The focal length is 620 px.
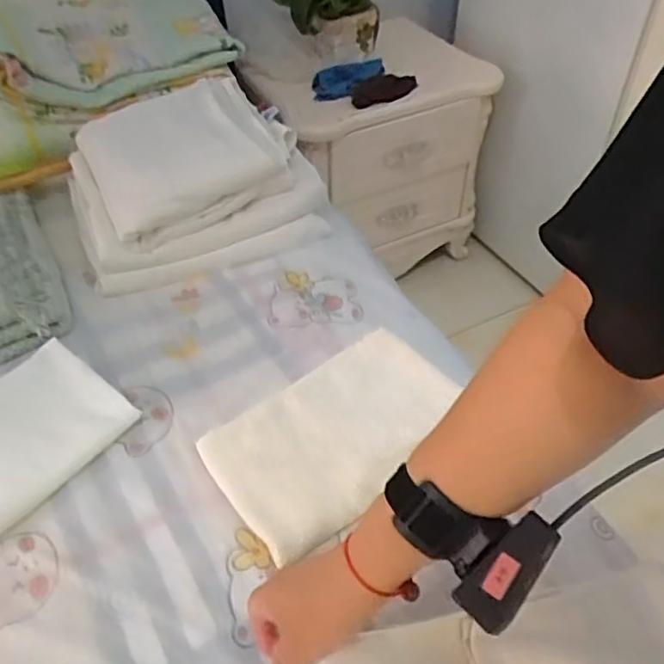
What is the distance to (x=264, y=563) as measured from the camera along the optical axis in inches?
21.35

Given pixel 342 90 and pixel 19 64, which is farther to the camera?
pixel 342 90

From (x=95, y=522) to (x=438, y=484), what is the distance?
14.27 inches

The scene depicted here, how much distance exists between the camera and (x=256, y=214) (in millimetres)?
823

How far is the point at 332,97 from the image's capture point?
116.1 cm

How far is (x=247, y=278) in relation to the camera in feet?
2.630

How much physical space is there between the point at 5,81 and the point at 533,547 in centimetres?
88.2

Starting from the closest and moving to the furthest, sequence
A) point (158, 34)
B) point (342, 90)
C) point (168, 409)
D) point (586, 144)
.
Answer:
point (168, 409) < point (158, 34) < point (342, 90) < point (586, 144)

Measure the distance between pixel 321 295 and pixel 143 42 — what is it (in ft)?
1.869

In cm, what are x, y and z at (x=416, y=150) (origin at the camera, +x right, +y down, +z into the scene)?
(16.5, -35.4, 121.8)

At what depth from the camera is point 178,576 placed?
21.26 inches

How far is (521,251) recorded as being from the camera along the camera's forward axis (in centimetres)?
156.1

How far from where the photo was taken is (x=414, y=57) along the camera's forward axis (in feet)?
4.322

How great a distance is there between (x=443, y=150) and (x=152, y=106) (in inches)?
24.43

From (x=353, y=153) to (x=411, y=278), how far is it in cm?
44.0

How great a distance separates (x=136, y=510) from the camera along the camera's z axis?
0.581 m

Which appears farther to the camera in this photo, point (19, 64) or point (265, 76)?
point (265, 76)

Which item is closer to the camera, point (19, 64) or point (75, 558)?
point (75, 558)

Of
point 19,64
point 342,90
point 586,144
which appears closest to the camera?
point 19,64

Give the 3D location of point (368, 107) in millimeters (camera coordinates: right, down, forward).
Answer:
(66, -402, 1120)

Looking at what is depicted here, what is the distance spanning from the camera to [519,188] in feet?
4.804

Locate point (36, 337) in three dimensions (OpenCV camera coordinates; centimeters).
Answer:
(-33.3, 0.6, 70.3)

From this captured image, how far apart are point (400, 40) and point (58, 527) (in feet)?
3.663
